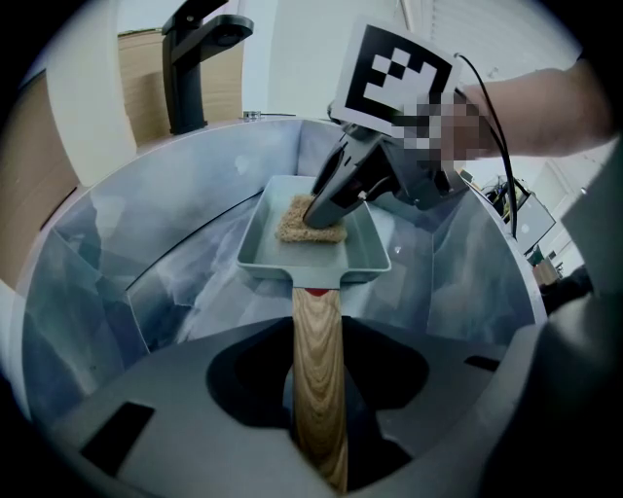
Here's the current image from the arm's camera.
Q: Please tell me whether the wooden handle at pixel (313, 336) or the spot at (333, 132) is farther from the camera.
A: The spot at (333, 132).
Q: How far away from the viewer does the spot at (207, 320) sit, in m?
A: About 0.123 m.
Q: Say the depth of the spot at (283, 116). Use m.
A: About 0.268 m.
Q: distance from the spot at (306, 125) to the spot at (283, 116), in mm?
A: About 74 mm.
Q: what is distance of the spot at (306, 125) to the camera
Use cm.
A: About 25.4 cm.
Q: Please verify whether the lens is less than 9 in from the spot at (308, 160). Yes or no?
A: No.
